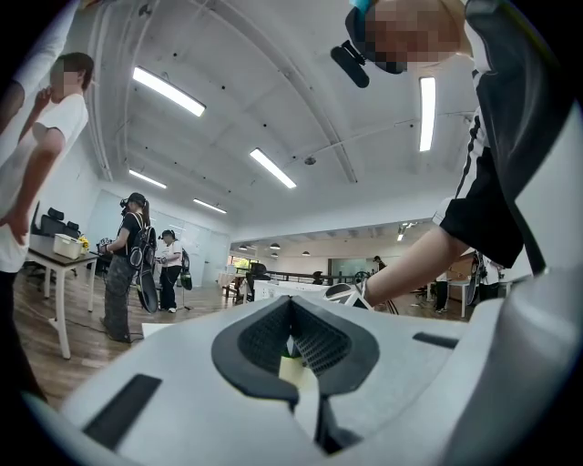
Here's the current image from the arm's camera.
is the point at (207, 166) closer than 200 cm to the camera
No.

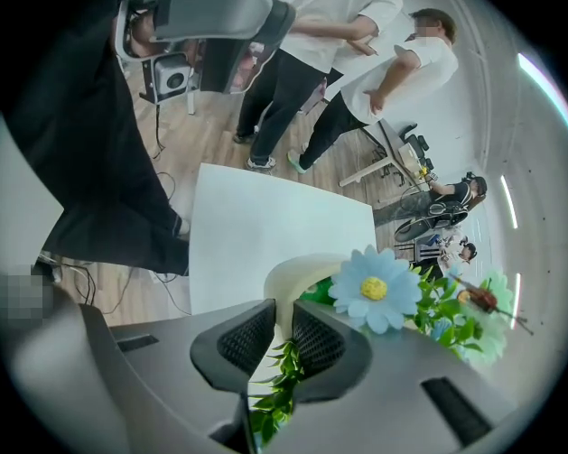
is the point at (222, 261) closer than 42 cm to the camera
Yes.

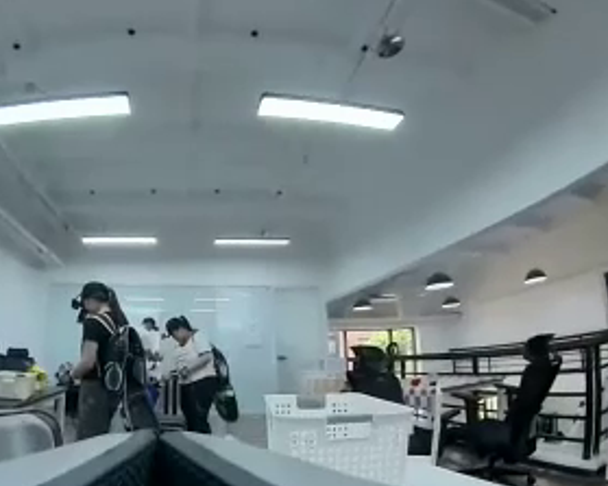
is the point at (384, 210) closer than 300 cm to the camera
No.

